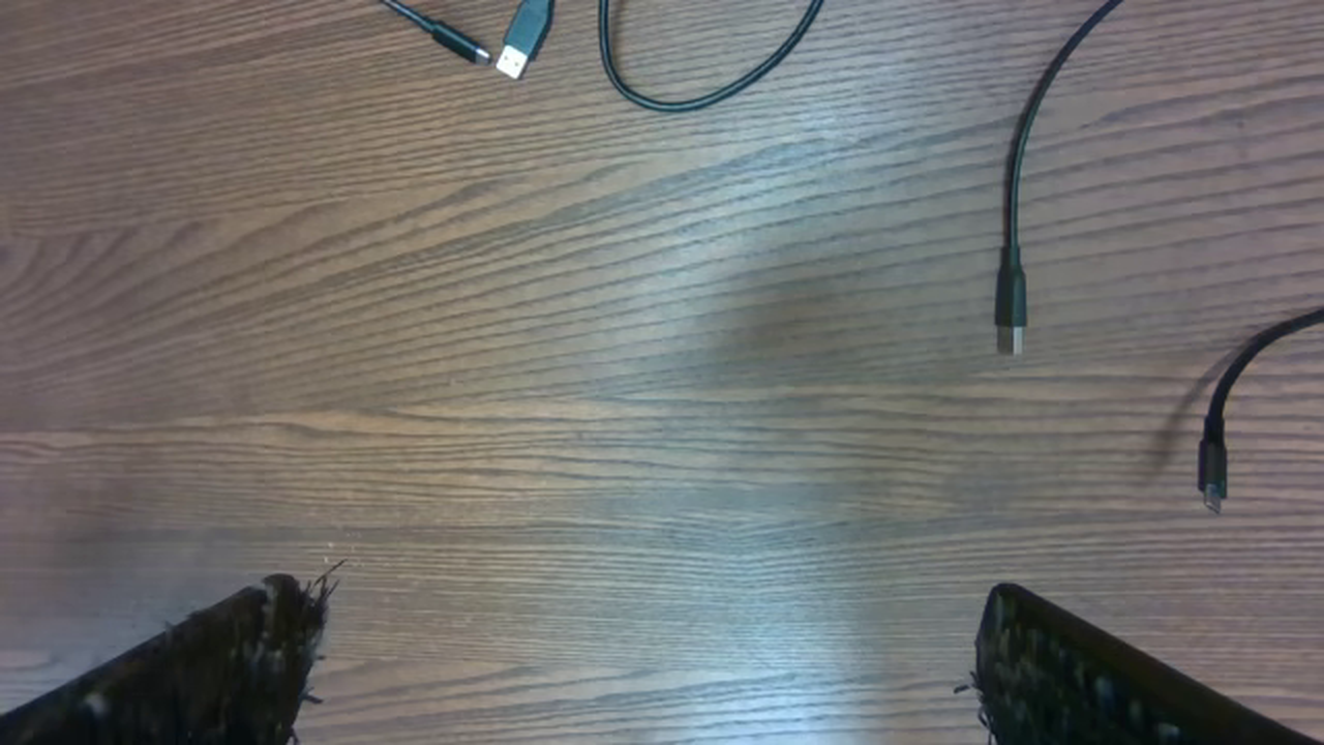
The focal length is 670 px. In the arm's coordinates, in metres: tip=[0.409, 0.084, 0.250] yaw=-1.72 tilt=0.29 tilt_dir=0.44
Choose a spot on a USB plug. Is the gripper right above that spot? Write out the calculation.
USB plug: at (530, 34)
Where the gripper would land: (743, 346)
Error right in the image ≈ -0.108 m
Error up in the image ≈ 0.155 m
Image right, in the arm's axes = (cos(yaw), sin(yaw)) = (cos(-1.72), sin(-1.72)) = (-0.149, -0.989)
Image up, in the arm's axes = (-sin(yaw), cos(yaw)) = (0.989, -0.149)
Move = error right * image right + error up * image up = -0.108 * (-0.149, -0.989) + 0.155 * (0.989, -0.149) = (0.169, 0.084) m
Target = tip + move = (0.409, 0.084) + (0.169, 0.084) = (0.578, 0.168) m
Distance to move = sqrt(0.169^2 + 0.084^2) = 0.189 m
Lined up (within 0.02 m)? 0.189 >= 0.02, so no
